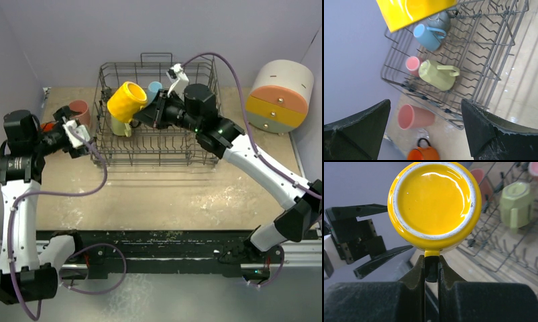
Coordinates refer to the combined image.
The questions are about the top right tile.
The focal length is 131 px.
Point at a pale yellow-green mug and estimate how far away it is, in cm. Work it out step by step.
Location: (437, 73)
Endpoints: (421, 63), (454, 82)
Apparent size = sqrt((454 - 421)**2 + (82 - 63)**2) = 38 px
True size ~ 12.8 cm
Depth = focal length * true size / apparent size = 131 * 12.8 / 38 = 44.1 cm
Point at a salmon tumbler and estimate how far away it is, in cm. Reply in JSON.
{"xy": [414, 116], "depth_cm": 42.6}
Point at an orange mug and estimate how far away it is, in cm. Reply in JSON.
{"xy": [424, 154], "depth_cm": 42.0}
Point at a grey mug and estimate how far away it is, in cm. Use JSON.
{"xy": [441, 20], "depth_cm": 50.6}
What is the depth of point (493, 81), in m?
0.42
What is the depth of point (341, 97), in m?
0.52
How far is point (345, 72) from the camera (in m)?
0.50
